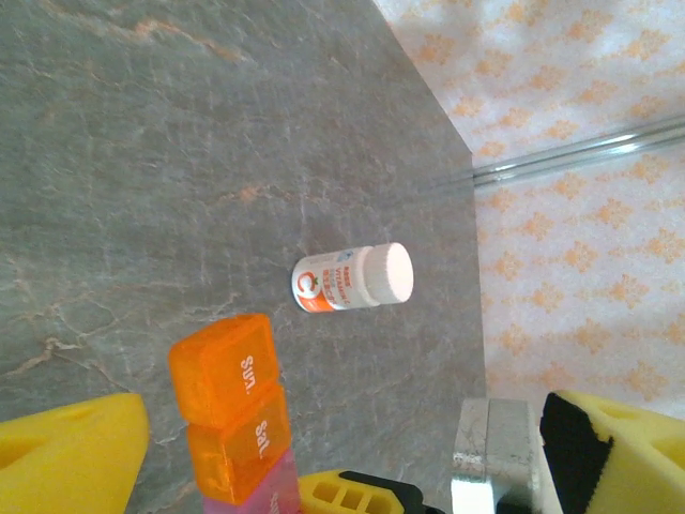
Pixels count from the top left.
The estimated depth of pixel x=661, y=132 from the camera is 70.8 cm.
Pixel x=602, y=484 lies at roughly 7.3 cm from the camera.
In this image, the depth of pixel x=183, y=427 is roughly 22.7 cm.
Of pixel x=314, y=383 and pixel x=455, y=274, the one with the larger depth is pixel x=455, y=274.
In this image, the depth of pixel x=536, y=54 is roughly 60.3 cm.
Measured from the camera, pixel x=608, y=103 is 68.5 cm away.
